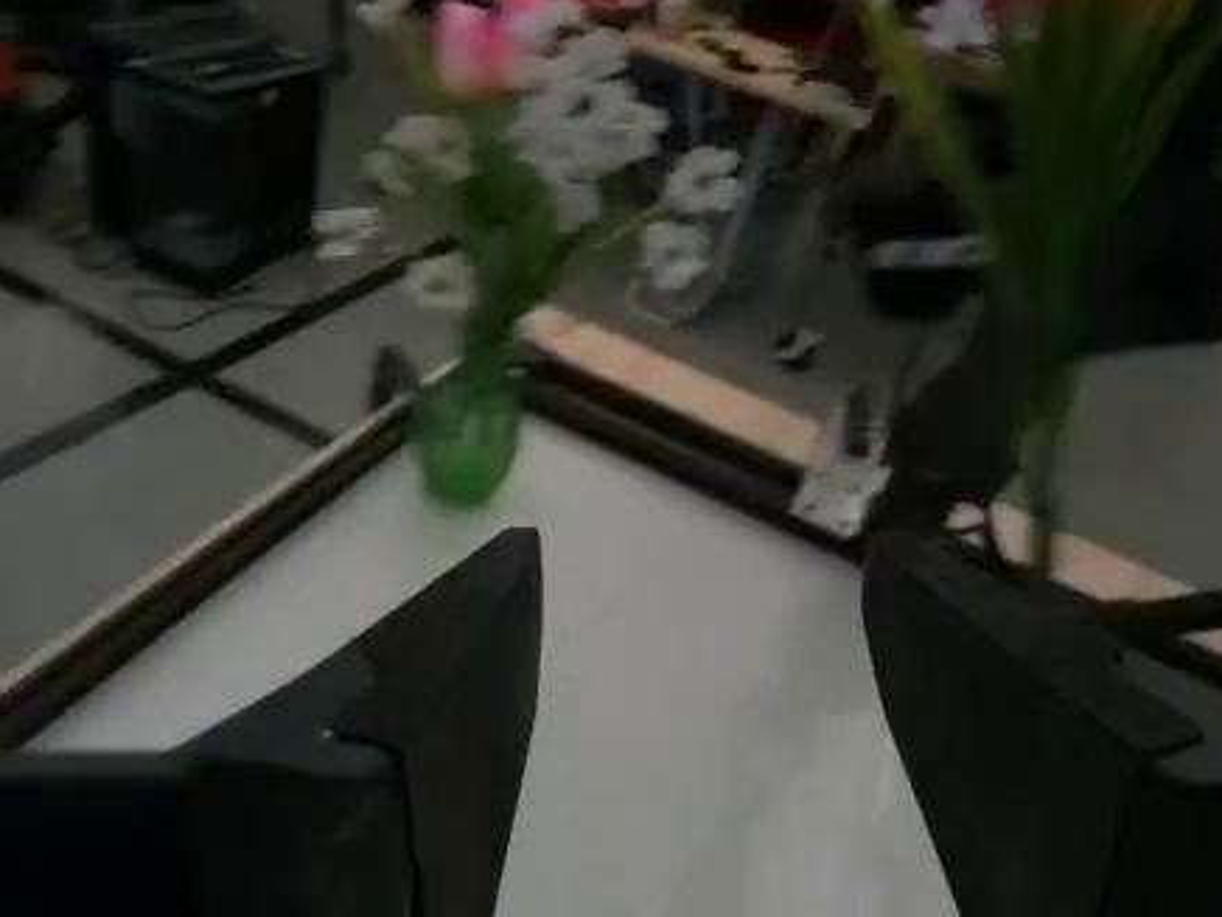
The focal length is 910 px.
The width across the vase works out to 75 mm.
